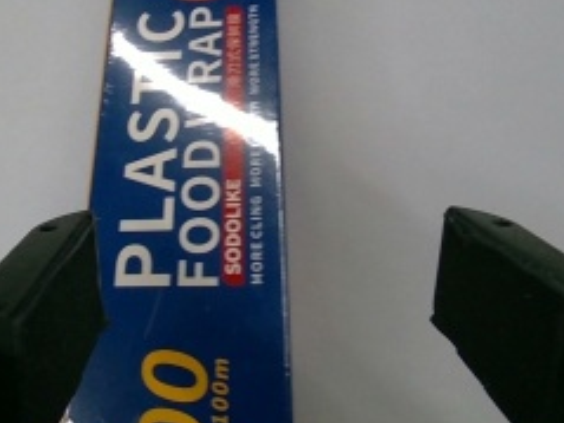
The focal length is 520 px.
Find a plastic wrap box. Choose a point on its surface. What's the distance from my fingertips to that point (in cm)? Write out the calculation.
Where the fingertips would meet: at (266, 235), depth: about 11.2 cm
Plastic wrap box: at (192, 230), depth: about 13.0 cm
Ahead = object depth - fingertip depth = 13.0 - 11.2 = 1.8 cm
Right of the fingertips: about -1.7 cm
Down from the fingertips: about 0.0 cm
Distance = sqrt(ahead^2 + right^2 + down^2) = sqrt(1.8^2 + (-1.7)^2 + 0.0^2) = 2.5 cm
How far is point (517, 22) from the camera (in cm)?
21.1
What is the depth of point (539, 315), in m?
0.070
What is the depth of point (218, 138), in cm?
13.9
